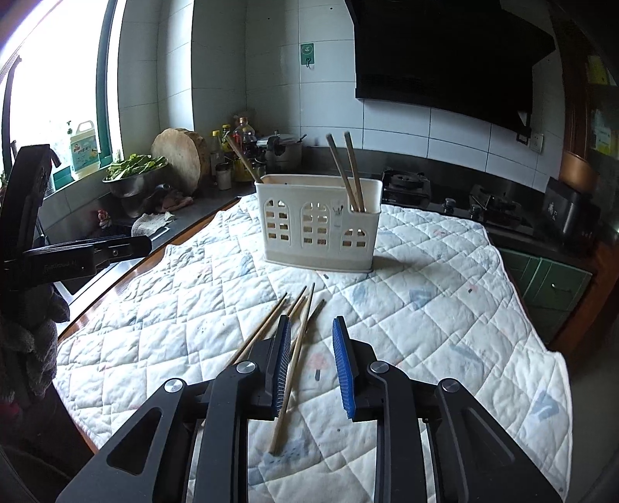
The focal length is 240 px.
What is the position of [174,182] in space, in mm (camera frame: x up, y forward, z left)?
(330, 820, 543)

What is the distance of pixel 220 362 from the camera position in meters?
0.247

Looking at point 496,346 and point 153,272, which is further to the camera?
point 153,272

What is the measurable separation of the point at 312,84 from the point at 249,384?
1286mm

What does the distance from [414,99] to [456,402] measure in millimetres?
1149

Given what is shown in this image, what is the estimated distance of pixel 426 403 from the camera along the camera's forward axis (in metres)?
0.062

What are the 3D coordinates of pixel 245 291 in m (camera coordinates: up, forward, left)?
(-0.043, 0.352, 0.095)

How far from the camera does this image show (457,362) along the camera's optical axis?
231mm

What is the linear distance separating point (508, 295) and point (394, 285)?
23.2 cm

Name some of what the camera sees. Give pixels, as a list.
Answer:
- gas stove (444, 193)

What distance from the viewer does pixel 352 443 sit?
17.0 cm

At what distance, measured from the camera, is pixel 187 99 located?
74.6 cm

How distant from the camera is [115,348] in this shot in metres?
0.242

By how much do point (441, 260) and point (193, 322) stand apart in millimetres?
446

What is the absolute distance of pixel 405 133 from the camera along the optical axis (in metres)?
0.952

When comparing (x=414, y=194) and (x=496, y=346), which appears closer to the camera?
(x=496, y=346)

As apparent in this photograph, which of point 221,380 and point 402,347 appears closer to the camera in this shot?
point 221,380

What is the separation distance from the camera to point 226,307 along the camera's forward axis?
0.327 metres
